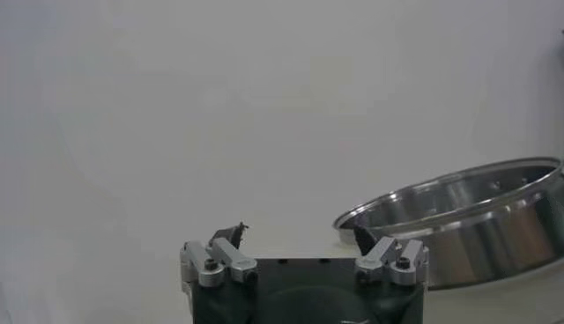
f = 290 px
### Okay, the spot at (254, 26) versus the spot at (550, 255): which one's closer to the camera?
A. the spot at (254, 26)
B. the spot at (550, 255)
B. the spot at (550, 255)

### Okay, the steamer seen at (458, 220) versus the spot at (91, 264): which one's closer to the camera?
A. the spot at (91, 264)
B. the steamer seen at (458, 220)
B. the steamer seen at (458, 220)

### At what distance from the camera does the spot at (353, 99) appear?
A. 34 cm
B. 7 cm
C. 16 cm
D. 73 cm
D. 73 cm

